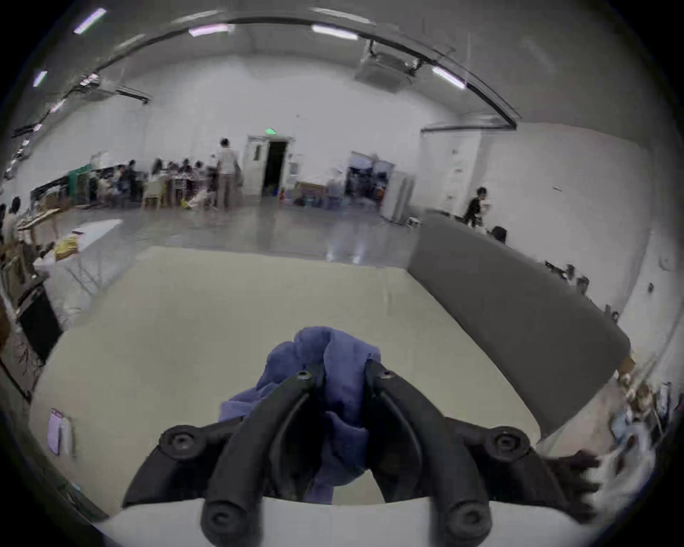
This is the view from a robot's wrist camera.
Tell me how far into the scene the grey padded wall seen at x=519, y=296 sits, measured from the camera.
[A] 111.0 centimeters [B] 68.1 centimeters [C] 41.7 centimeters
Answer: [B]
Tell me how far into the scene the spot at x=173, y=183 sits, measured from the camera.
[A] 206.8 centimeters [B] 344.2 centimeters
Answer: [B]
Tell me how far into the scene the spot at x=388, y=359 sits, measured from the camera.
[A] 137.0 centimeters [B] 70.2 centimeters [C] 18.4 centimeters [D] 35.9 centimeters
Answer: [B]
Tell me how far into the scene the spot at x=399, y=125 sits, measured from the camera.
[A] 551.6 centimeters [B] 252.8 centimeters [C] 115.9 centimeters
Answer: [A]
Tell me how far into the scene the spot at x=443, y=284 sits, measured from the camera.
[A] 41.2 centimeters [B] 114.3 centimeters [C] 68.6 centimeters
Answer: [B]
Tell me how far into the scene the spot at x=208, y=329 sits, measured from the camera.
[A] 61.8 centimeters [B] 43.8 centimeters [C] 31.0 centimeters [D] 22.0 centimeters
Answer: [A]
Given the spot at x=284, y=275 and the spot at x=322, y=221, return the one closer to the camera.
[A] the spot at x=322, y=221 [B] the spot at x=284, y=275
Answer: [B]
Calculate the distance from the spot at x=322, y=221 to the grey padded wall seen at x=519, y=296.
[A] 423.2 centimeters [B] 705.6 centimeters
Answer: [A]
